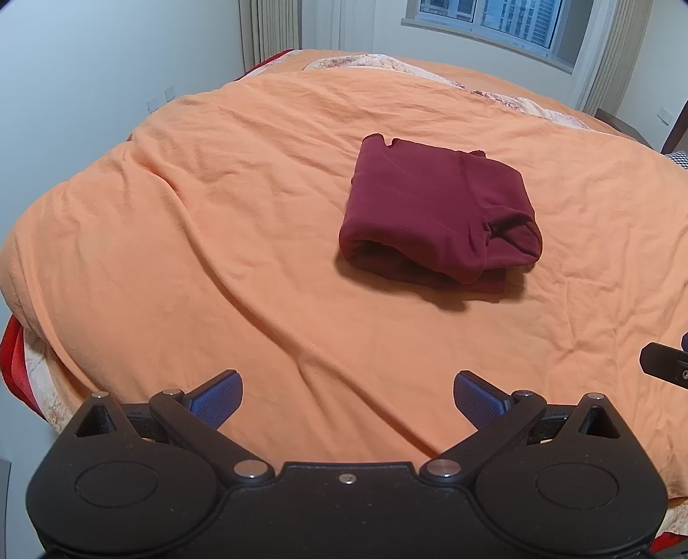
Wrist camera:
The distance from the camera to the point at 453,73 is 1213mm.
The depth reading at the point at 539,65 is 1899mm.
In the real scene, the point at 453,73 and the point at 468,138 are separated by 925mm, point to point.
